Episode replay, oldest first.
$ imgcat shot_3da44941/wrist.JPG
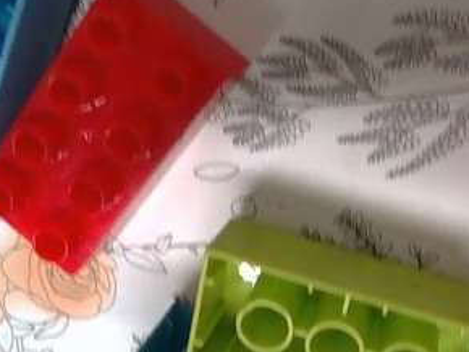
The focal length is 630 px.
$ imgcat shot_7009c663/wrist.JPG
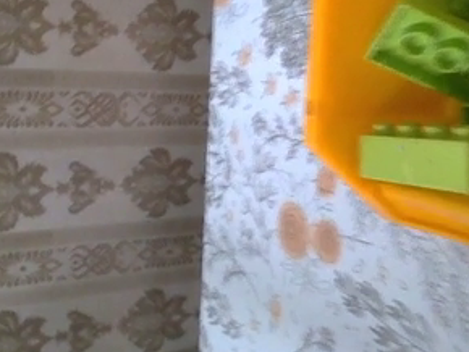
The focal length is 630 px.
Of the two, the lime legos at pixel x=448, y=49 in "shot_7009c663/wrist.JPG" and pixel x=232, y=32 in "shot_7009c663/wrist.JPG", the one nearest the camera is the lime legos at pixel x=448, y=49 in "shot_7009c663/wrist.JPG".
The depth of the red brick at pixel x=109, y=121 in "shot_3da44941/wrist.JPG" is 5.5 inches.
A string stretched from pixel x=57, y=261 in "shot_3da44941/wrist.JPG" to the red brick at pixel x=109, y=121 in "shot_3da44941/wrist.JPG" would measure 1.3 inches.
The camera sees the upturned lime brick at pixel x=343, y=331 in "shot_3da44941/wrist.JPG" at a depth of 5.8 inches.
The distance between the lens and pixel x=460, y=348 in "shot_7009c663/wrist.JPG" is 12.1 inches.
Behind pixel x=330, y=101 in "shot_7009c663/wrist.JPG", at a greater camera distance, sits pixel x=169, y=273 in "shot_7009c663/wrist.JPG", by 14.7 inches.
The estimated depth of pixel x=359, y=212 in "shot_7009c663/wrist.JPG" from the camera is 14.7 inches.
